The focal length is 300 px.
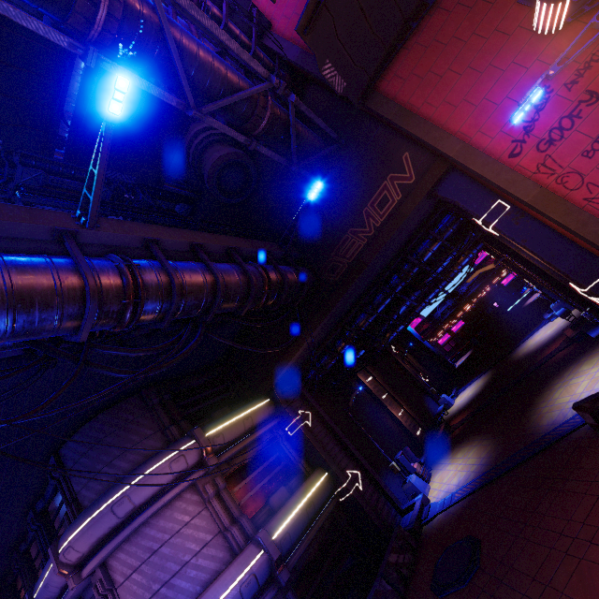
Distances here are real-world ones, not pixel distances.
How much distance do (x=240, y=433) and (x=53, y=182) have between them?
14.5 metres

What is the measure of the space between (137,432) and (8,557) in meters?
14.5

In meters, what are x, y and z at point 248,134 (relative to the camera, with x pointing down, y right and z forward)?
(-5.72, -1.77, 10.38)

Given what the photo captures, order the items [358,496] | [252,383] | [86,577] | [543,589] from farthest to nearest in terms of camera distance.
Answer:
[252,383] > [358,496] > [86,577] > [543,589]

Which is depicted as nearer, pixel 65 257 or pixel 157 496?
pixel 65 257

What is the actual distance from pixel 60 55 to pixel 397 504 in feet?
75.3

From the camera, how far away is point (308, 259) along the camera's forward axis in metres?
14.7

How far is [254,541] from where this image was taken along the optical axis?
11016mm

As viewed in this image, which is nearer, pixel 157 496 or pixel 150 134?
pixel 157 496

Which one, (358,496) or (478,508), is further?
(358,496)

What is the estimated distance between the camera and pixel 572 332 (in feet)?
55.1

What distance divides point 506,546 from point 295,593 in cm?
753

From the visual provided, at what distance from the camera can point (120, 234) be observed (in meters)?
7.52

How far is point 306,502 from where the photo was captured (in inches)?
518

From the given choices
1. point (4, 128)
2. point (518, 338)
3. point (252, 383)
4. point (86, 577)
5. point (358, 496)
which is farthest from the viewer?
point (518, 338)

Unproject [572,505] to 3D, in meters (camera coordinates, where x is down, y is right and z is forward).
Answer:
(5.54, 7.32, 8.04)

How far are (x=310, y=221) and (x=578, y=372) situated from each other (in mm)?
14137

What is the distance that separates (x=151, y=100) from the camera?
469 inches

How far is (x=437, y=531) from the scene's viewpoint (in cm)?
1215

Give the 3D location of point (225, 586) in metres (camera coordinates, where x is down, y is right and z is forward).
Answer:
(9.32, -2.42, 9.73)

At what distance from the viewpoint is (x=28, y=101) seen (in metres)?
9.70

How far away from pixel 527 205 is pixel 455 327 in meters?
53.5

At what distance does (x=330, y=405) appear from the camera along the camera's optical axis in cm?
1923
